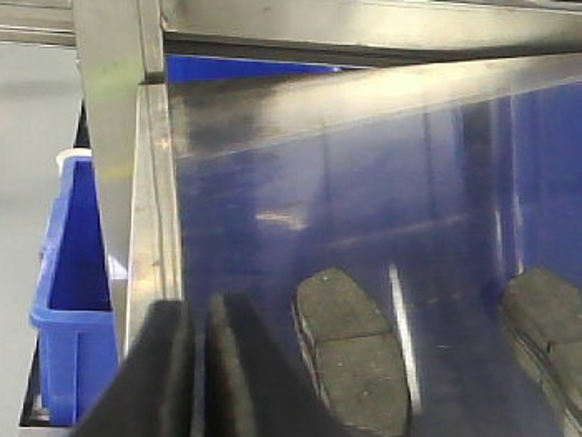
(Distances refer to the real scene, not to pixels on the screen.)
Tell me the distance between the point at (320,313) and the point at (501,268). Approx. 9.3 cm.
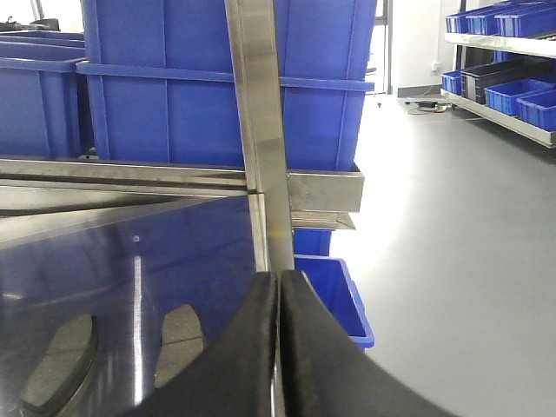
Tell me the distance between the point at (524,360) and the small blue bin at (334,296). Approx. 78.7 cm.
